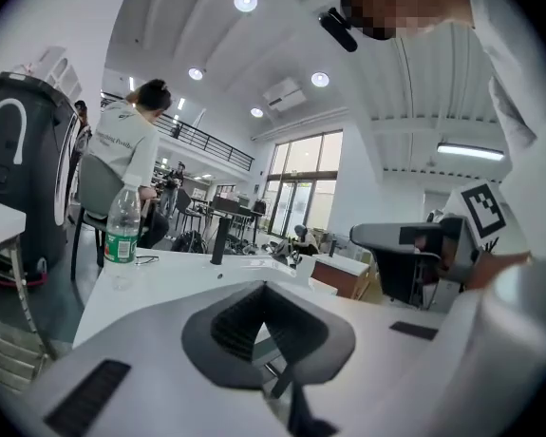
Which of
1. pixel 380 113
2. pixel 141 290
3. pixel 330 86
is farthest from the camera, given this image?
pixel 330 86

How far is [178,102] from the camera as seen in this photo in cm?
377.0

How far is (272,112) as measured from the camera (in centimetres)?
512.6

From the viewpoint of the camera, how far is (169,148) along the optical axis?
4.02 metres

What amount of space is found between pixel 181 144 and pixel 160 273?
5.76 metres

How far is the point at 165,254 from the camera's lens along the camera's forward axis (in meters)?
0.41

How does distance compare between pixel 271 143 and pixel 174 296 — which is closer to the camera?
pixel 174 296

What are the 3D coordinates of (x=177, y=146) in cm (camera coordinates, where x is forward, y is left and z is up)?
(422.7, 346.2, 261.3)

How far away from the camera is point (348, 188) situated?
3.83 meters

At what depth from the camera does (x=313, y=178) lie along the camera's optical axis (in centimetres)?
477.0

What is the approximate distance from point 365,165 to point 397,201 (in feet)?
4.36

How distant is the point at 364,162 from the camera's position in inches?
141.73

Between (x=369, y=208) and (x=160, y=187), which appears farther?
(x=160, y=187)

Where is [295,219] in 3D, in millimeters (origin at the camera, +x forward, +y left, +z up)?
(4998, -800, -51)

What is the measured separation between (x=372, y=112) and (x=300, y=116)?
12.885 ft

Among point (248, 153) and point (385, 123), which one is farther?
point (248, 153)

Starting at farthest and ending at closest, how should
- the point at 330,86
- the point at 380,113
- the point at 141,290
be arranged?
1. the point at 330,86
2. the point at 380,113
3. the point at 141,290

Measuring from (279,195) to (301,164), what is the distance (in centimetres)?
145.1

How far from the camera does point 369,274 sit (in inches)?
120.66

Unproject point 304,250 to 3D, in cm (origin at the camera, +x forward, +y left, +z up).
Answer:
(281.0, -62.7, -63.6)

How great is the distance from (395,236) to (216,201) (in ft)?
3.53

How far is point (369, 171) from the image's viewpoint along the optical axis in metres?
3.49

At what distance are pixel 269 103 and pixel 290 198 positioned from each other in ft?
11.67
